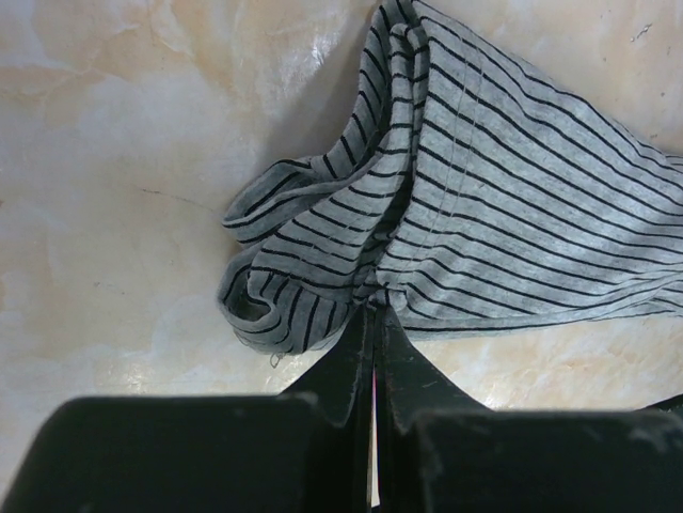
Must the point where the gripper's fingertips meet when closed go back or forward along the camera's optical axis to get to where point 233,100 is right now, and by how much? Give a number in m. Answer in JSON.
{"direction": "back", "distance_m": 0.029}

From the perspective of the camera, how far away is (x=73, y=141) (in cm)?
11.0

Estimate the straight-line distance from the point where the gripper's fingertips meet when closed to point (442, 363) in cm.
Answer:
6.9

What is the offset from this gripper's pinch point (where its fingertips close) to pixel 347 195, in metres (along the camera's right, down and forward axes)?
(-0.009, -0.037, -0.016)

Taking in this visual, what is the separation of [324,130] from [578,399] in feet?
0.794

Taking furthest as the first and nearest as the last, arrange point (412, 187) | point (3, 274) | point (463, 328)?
point (463, 328), point (412, 187), point (3, 274)

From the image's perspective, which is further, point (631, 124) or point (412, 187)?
point (631, 124)

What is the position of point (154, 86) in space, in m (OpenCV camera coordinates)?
(-0.044, -0.040, 0.112)

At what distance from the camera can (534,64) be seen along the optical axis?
0.499 feet

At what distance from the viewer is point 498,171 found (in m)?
0.154

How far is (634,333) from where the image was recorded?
0.879 feet

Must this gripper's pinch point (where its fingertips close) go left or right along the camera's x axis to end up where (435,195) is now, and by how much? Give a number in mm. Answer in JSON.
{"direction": "right", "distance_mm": 19}

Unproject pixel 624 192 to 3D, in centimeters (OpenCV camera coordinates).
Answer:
(11.9, -2.7, 18.5)

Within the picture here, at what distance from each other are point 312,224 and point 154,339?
0.191ft

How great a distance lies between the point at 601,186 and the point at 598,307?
68mm

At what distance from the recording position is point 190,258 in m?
0.134

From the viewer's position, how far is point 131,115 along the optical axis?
11.3 centimetres

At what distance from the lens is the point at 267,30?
0.380 feet

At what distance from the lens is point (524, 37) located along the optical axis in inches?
5.74

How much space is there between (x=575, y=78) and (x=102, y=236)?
0.536 feet

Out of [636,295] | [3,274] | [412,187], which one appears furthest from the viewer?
[636,295]

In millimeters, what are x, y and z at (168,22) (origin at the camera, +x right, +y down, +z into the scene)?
(-39, -53, 107)

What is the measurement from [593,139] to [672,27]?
57 mm

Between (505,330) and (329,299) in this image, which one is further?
(505,330)

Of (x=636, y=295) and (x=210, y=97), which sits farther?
(x=636, y=295)

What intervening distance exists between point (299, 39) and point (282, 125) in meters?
0.022

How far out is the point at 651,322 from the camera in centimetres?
27.0
